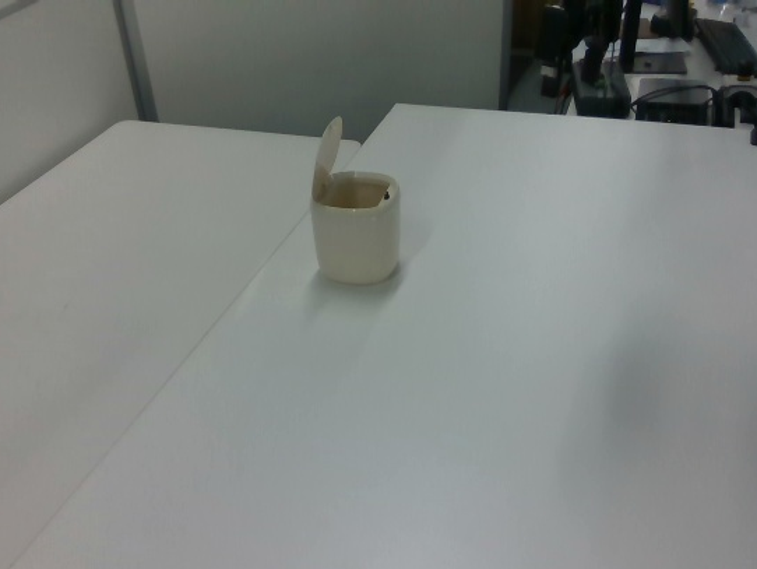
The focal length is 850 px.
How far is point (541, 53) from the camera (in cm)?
96.7
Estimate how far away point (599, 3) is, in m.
0.985
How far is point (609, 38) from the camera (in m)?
1.043
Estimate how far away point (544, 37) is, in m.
0.957
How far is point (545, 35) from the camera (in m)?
0.955
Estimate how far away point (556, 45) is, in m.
0.950
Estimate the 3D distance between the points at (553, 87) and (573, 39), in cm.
5.5
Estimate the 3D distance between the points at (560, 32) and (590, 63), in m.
0.126
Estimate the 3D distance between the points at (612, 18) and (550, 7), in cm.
12.8
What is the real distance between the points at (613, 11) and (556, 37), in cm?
12.9
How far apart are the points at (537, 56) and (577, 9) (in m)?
0.066
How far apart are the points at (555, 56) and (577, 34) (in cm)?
4.2
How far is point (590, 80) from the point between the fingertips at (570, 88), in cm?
4.3
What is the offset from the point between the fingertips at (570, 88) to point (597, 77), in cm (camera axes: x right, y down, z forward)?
3.7, -1.9, 1.7
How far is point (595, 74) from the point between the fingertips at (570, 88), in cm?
4.5
